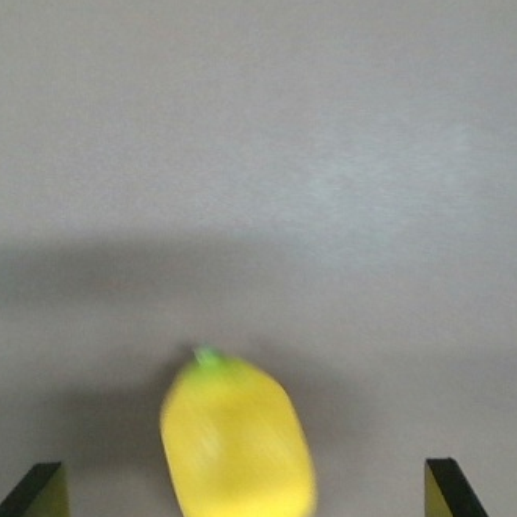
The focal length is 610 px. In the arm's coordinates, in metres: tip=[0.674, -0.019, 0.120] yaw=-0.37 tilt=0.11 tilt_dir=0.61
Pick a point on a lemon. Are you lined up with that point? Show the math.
Lemon: at (232, 436)
Spot straight below the gripper: (246, 397)
Gap right in the image ≈ -0.006 m
Gap up in the image ≈ -0.012 m
Image right, in the arm's axes = (cos(yaw), sin(yaw)) = (cos(-0.37), sin(-0.37)) = (0.932, -0.362)
Image up, in the arm's axes = (-sin(yaw), cos(yaw)) = (0.362, 0.932)
Move = gap right × image right + gap up × image up = -0.006 × (0.932, -0.362) + (-0.012) × (0.362, 0.932) = (-0.010, -0.009) m
Target = tip + move = (0.674, -0.019) + (-0.010, -0.009) = (0.664, -0.028) m
Distance to move = √((-0.010)² + (-0.009)²) = 0.013 m
Lined up (within 0.02 m)? 0.013 < 0.02, so yes
